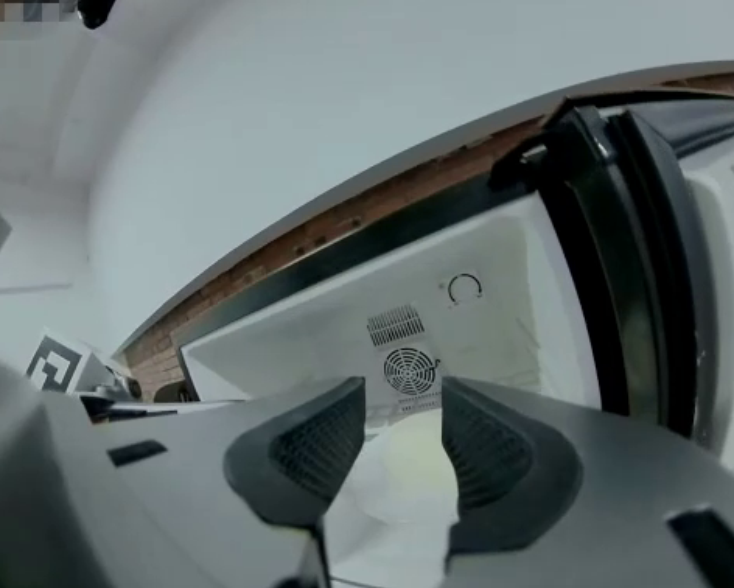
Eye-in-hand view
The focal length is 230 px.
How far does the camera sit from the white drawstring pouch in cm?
The camera can't see the white drawstring pouch from here.
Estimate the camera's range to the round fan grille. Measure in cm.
Somewhere near 35.1 cm.
